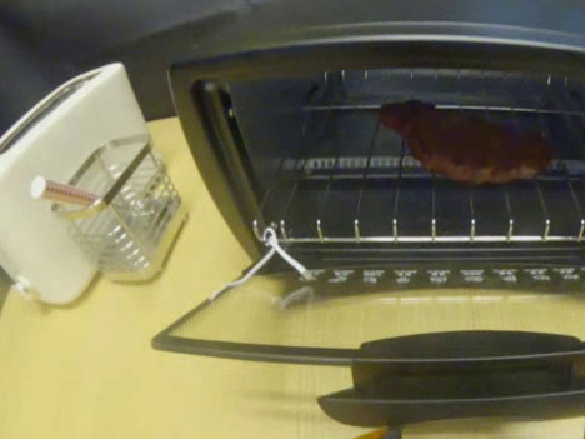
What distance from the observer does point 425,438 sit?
0.20 meters

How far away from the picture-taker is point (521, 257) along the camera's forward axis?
0.797 ft

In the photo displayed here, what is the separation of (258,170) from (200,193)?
197mm

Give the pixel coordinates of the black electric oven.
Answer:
[481,146]

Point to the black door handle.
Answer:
[469,378]

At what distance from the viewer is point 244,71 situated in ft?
0.59

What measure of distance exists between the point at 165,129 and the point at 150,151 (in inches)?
9.65

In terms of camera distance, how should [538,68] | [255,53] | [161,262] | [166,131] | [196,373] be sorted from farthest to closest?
[166,131], [161,262], [196,373], [255,53], [538,68]

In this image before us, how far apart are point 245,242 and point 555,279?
227mm

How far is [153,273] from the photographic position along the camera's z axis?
14.17 inches

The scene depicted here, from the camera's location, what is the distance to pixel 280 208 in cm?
29.4

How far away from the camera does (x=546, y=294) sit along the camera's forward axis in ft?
0.79

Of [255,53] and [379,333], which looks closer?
[255,53]

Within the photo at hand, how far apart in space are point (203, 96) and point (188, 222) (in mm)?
229

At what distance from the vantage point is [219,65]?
180 mm

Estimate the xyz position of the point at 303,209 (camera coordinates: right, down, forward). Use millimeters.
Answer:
(8, -9, 318)

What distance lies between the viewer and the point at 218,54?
177 millimetres

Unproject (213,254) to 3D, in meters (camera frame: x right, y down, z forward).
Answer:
(-0.075, 0.034, 0.367)

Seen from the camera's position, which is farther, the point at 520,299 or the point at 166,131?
the point at 166,131
